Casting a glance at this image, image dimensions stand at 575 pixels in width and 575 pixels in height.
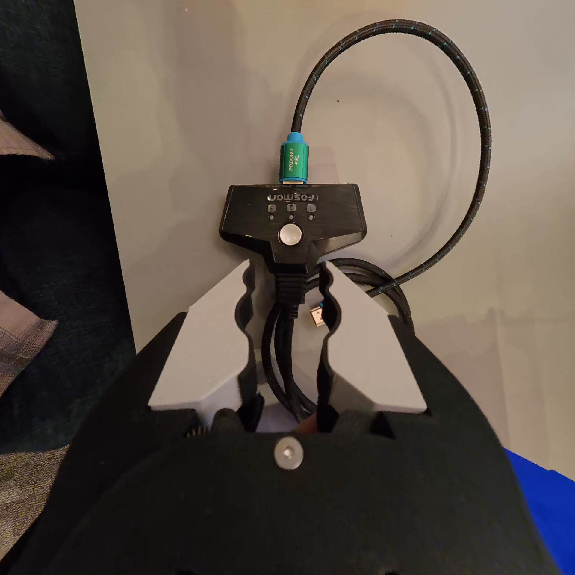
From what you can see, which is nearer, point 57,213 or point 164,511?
point 164,511

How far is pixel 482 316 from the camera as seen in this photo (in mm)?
235

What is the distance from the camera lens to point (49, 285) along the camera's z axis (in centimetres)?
18.2

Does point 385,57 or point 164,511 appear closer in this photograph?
point 164,511

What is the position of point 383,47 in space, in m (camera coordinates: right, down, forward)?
(0.081, -0.202, 0.203)

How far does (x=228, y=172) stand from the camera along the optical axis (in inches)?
7.11

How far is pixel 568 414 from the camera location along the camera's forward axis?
0.26m

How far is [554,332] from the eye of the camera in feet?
0.84

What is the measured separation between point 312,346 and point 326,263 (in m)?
0.09

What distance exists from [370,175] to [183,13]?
177 millimetres

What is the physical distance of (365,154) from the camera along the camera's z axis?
0.20 meters

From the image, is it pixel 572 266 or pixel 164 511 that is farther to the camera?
pixel 572 266

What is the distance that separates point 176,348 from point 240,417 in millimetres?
133

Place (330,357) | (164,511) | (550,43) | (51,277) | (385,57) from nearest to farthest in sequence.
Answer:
(164,511), (330,357), (51,277), (385,57), (550,43)

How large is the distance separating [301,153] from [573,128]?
0.31 meters

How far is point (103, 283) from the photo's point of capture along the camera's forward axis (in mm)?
198

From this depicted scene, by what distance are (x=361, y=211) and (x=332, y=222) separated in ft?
0.07

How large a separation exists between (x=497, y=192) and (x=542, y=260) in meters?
0.09

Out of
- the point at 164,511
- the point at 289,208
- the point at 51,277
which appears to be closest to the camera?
the point at 164,511

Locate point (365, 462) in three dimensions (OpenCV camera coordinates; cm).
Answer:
(1.6, 3.5, 4.8)

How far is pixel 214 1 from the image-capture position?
17.4 centimetres

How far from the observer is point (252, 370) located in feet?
0.24

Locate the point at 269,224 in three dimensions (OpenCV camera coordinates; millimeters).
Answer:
(-12, -42, 159)
